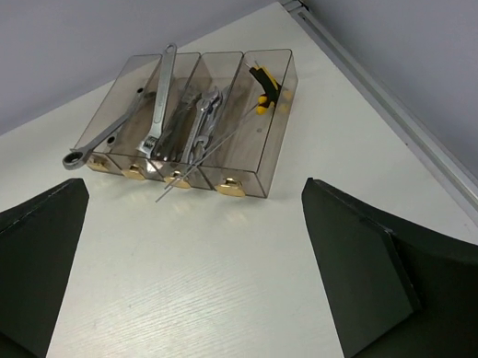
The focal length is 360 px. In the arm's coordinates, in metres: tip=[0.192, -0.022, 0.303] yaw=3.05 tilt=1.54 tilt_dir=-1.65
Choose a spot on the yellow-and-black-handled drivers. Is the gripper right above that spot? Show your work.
Yellow-and-black-handled drivers: pixel (267, 88)
Spot straight below the gripper: (301, 331)
Error right in the image ≈ 0.013 m (measured parallel to the ground, though from here the point appears left of the landing spot)
Error up in the image ≈ 0.314 m
Image right, in the arm's axes = (cos(yaw), sin(yaw)) = (cos(3.05), sin(3.05)) = (-0.996, 0.091)
Image up, in the arm's axes = (-sin(yaw), cos(yaw)) = (-0.091, -0.996)
Move = error right × image right + error up × image up = 0.013 × (-0.996, 0.091) + 0.314 × (-0.091, -0.996) = (-0.042, -0.312) m
Goal = tip + move = (0.192, -0.022) + (-0.042, -0.312) = (0.150, -0.334) m
Length of the move = √((-0.042)² + (-0.312)²) = 0.315 m
Lined up (within 0.02 m)? 0.315 ≥ 0.02, so no
